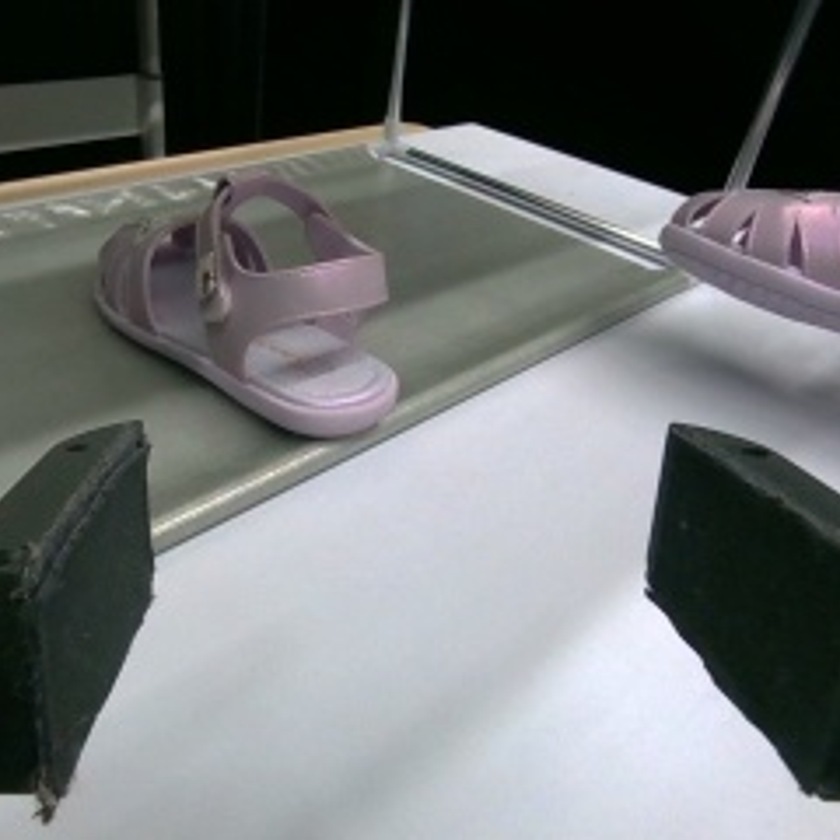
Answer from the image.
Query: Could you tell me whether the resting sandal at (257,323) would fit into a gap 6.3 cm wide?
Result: No.
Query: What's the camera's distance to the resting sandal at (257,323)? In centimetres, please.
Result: 25.9
